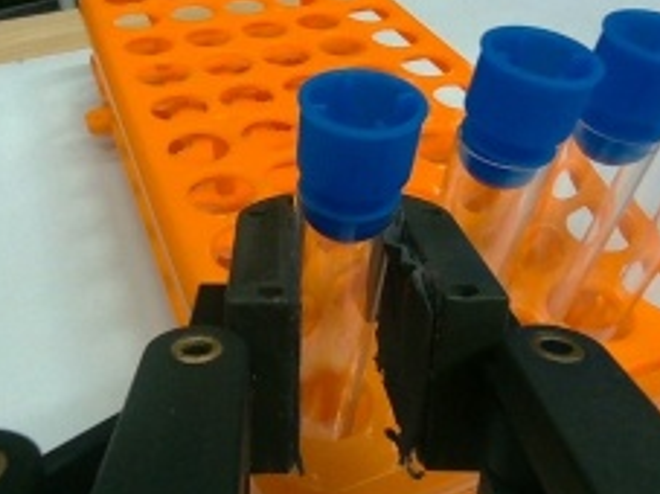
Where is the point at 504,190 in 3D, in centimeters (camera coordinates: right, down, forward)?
(2.4, -0.8, 8.8)

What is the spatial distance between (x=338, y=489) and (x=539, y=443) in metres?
0.06

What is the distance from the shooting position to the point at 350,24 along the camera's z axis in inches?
9.78

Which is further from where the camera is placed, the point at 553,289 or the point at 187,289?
the point at 187,289

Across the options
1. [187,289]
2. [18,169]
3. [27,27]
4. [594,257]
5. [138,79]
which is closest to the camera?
[594,257]

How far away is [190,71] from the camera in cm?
21.5

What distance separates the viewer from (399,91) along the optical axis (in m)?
0.07

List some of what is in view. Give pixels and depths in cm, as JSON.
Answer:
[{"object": "end tube", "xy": [356, 149], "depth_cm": 6.6}]

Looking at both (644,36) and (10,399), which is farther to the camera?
(10,399)

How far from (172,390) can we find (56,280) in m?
0.16

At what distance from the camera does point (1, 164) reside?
0.25 meters

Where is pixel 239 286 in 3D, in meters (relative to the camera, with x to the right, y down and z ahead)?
(-0.011, 0.005, 0.076)

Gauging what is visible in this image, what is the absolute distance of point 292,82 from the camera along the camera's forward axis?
0.22m

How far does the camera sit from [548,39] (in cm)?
8.9

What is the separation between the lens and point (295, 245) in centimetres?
8.3

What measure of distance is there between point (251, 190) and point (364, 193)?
4.23 inches

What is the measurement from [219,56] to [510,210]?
16.0cm

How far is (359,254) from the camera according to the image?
79mm
